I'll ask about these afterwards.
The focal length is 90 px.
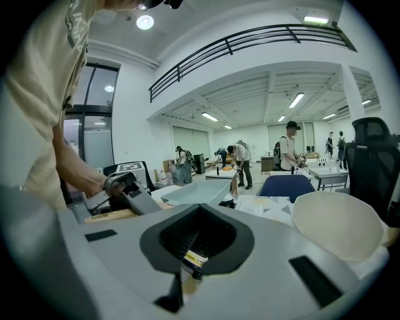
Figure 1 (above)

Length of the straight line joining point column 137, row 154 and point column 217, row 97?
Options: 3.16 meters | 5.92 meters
3.16 meters
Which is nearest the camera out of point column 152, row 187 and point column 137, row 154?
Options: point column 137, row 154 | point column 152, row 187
point column 152, row 187
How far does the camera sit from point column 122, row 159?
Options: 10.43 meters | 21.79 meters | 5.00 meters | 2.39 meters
2.39 meters
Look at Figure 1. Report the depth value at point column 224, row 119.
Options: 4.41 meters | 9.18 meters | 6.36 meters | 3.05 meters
4.41 meters
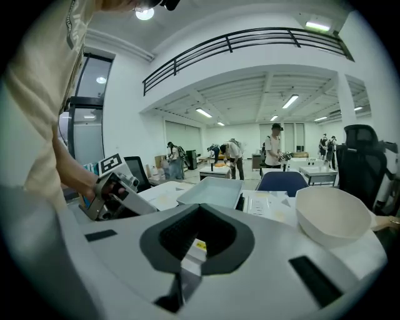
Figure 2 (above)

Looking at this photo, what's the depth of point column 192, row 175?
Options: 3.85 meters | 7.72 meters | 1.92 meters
3.85 meters
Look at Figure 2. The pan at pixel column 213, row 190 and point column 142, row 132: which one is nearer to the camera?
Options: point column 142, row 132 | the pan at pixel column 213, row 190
the pan at pixel column 213, row 190
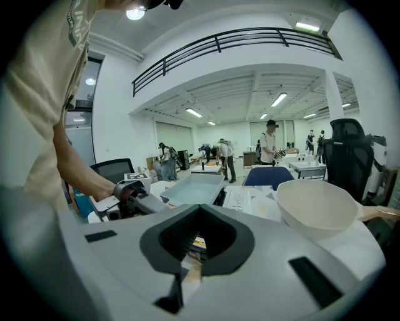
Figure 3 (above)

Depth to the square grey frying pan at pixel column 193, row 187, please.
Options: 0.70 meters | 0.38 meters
0.38 meters
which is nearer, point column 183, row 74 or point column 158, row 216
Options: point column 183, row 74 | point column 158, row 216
point column 158, row 216
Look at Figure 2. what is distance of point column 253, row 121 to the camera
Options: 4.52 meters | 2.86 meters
4.52 meters
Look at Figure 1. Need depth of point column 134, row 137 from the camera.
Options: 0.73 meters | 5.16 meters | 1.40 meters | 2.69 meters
2.69 meters
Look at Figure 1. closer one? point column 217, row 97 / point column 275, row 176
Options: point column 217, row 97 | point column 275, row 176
point column 275, row 176
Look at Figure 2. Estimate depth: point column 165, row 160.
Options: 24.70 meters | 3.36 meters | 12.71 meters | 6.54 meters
3.36 meters
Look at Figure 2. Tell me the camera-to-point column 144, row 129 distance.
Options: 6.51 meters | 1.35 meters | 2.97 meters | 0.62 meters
2.97 meters
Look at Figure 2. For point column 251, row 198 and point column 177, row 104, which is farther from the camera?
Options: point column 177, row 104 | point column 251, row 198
point column 177, row 104
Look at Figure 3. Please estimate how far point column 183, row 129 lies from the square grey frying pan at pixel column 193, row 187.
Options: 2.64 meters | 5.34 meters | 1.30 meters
5.34 meters
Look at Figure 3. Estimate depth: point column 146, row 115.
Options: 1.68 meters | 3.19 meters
3.19 meters
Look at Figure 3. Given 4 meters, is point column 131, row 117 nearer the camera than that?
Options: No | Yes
Yes
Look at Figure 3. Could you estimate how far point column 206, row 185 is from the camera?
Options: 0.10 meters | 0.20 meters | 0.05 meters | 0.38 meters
0.38 meters
